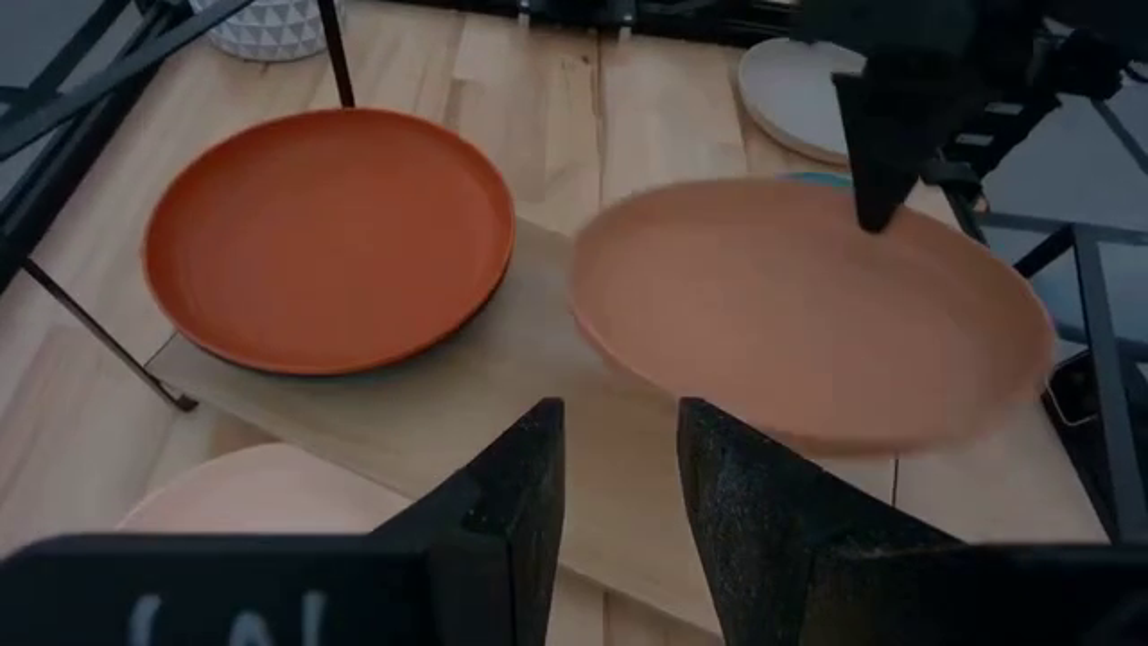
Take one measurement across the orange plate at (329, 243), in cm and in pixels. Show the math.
Physical size ≈ 18.6 cm
Edge pixels: (146, 242), (512, 242)
Size in the image = 512 - 146 = 366 px
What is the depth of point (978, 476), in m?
0.386
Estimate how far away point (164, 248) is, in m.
0.294
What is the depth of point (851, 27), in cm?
20.9
